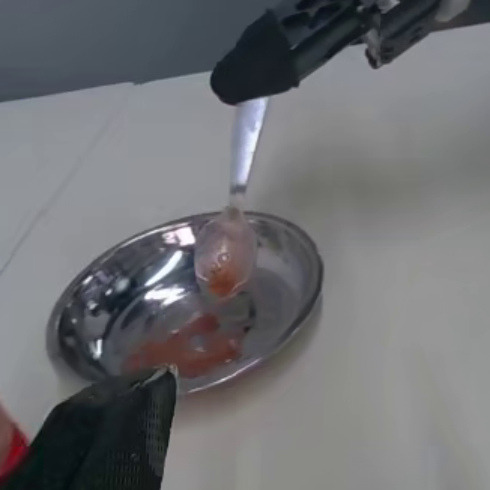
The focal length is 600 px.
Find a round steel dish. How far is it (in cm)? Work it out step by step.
Pixel: (133, 311)
Edges: (58, 357), (317, 254)
Size in pixels = sqrt((317 - 58)^2 + (357 - 254)^2) = 279 px
True size ≈ 13.3 cm
Distance from the camera = focal length * true size / size in pixels = 600 * 13.3 / 279 = 28.6 cm
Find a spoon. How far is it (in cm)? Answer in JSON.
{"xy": [227, 244], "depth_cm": 29.5}
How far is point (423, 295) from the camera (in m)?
0.292
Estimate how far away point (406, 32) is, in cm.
25.5
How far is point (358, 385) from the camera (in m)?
0.258
